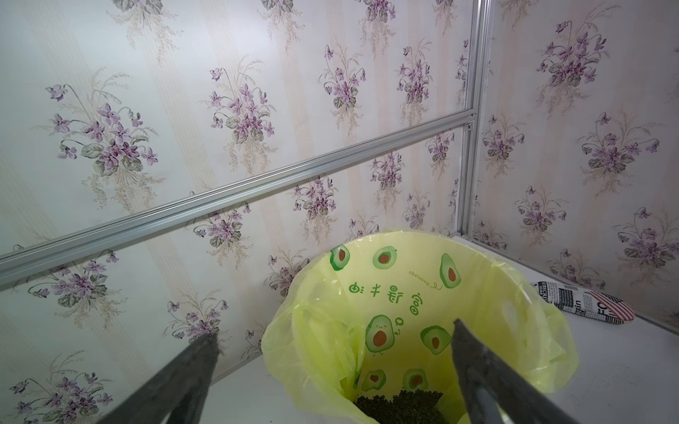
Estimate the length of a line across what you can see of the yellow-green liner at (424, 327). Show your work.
True size ≈ 30.9 cm
Edge pixels: (267, 327), (569, 327)
Apparent size = 569 − 267 = 302 px
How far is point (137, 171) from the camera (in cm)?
39.3
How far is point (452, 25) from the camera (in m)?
0.640
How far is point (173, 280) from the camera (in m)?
0.456
